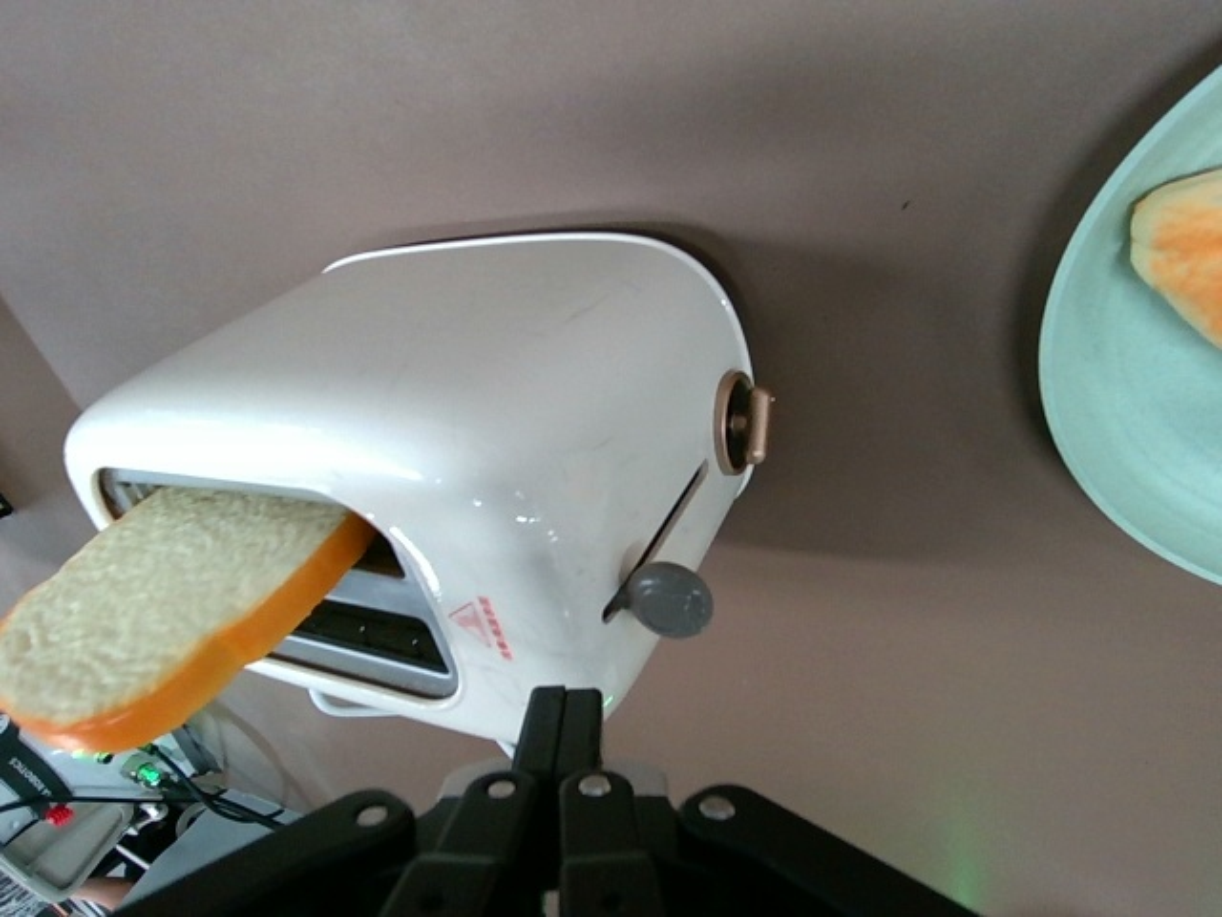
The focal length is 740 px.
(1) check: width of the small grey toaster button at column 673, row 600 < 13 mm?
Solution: No
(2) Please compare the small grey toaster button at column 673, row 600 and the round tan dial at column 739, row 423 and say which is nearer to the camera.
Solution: The small grey toaster button
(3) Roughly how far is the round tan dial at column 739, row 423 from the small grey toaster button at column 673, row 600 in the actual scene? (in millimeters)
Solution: 97 mm
